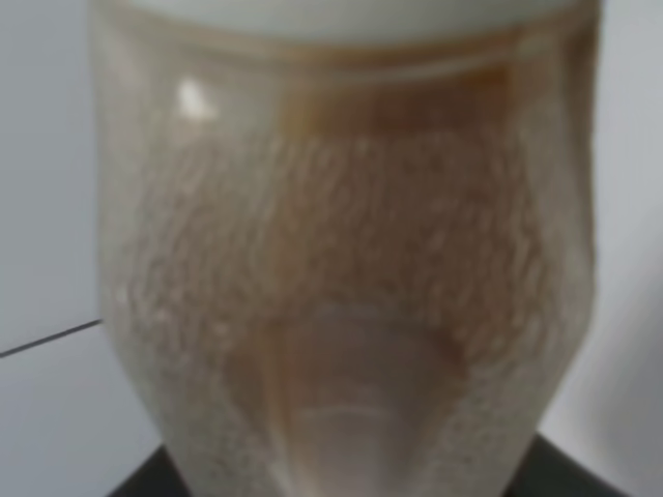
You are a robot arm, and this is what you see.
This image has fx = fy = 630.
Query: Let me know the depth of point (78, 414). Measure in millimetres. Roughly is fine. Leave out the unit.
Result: 478
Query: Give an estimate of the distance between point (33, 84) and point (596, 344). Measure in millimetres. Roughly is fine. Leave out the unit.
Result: 349
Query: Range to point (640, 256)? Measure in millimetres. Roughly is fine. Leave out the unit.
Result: 204
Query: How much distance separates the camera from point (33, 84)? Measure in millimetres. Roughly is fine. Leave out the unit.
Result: 392
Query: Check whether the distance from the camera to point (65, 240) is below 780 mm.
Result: yes
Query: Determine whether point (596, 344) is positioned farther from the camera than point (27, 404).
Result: no
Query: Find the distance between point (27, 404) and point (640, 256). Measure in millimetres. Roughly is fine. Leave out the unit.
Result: 439
